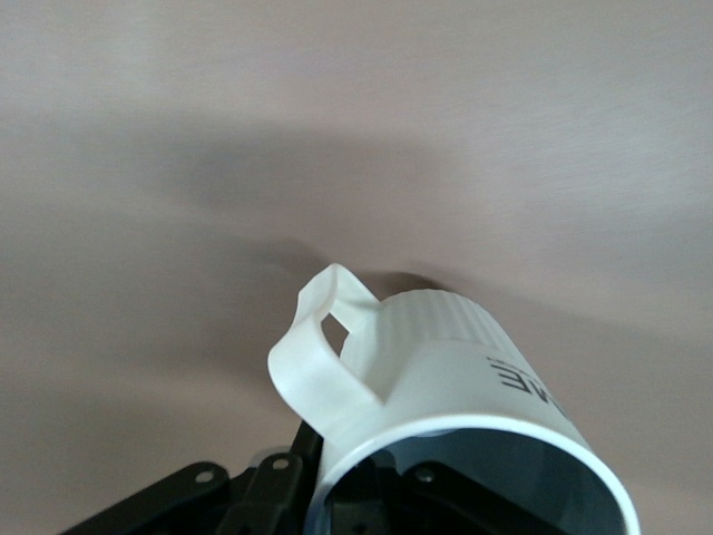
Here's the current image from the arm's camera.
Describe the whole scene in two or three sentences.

A black gripper at the bottom of the view holds a white mug by its rim, with the mug's open end facing the camera. The mug has a side handle, a ribbed section near its base and some dark lettering. Behind it is a plain, greyish-beige surface with soft shadows.

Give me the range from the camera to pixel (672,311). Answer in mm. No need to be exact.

196 mm

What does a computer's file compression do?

It makes files take up less storage space by encoding their data more efficiently.

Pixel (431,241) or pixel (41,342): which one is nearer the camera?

pixel (431,241)

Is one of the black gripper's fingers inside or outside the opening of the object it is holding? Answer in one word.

Inside

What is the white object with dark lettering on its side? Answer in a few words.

A white mug

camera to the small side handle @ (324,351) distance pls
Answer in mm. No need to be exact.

110 mm

